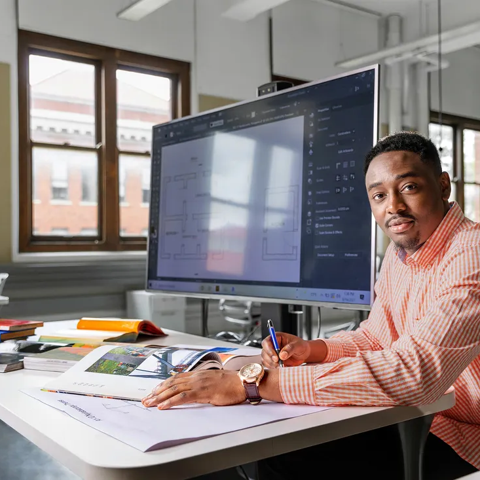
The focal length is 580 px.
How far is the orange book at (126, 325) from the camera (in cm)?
172.6
